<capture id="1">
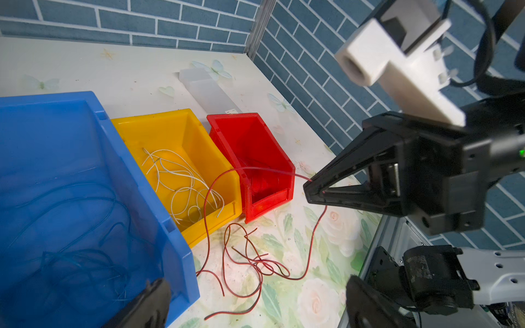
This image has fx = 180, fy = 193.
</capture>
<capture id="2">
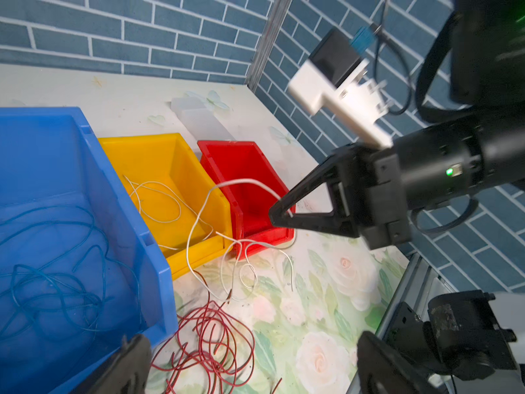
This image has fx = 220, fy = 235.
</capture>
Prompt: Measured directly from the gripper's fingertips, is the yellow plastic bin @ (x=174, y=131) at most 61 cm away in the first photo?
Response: Yes

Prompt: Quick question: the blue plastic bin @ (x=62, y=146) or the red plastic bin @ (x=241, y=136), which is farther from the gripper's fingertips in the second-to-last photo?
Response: The red plastic bin

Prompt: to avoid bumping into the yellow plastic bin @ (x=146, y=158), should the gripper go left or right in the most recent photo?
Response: Right

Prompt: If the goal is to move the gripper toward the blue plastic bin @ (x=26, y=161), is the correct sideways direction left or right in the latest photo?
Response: Left

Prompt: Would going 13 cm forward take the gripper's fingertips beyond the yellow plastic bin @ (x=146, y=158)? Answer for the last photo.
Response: No

